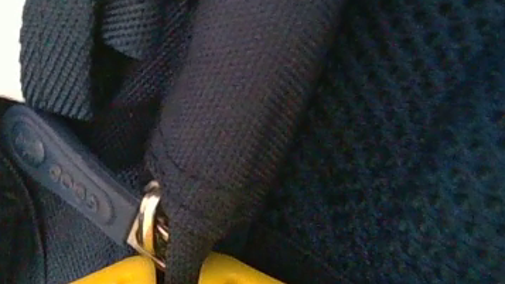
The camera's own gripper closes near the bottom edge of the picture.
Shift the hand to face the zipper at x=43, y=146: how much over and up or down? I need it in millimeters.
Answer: left by 25 mm, then up by 17 mm
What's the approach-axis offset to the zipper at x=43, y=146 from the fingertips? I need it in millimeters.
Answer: around 14 mm
